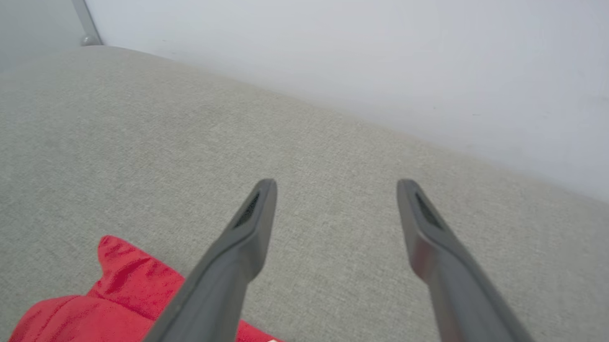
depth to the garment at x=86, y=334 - 20.0 cm
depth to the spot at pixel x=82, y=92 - 46.2 cm
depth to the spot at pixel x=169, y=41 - 80.4 cm
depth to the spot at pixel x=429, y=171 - 36.8 cm
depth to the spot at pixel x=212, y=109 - 44.0 cm
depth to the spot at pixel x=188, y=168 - 34.7 cm
